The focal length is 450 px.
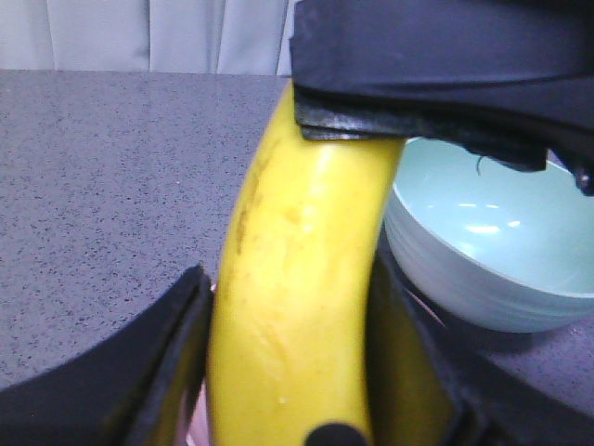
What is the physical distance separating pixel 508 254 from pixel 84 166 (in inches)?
16.23

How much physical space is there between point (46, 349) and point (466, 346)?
292 millimetres

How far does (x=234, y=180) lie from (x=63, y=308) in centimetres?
20.6

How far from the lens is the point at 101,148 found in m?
0.476

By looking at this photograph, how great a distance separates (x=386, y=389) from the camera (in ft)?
0.321

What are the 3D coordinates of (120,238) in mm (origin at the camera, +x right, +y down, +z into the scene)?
(-148, 30, 382)

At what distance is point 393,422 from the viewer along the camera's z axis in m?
0.092

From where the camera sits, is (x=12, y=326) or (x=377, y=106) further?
(x=12, y=326)

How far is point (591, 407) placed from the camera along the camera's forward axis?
338 mm

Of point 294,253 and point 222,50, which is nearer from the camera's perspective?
point 294,253

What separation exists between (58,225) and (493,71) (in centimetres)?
37.7

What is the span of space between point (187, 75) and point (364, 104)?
596 millimetres

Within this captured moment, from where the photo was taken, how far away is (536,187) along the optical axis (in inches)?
16.98

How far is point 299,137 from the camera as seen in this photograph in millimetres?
104

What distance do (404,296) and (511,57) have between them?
53 mm

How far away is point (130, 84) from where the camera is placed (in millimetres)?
596

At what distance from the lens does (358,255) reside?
0.338 ft

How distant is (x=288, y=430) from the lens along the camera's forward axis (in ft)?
0.310

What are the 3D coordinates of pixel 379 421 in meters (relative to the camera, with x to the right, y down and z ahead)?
(0.018, 0.047, 0.099)

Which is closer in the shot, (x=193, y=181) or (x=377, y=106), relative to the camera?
(x=377, y=106)

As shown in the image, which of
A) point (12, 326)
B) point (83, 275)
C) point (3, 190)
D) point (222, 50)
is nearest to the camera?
point (12, 326)

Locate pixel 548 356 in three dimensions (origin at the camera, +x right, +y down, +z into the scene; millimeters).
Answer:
(202, 123, 369)

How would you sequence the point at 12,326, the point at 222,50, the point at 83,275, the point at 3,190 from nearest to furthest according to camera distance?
1. the point at 12,326
2. the point at 83,275
3. the point at 3,190
4. the point at 222,50
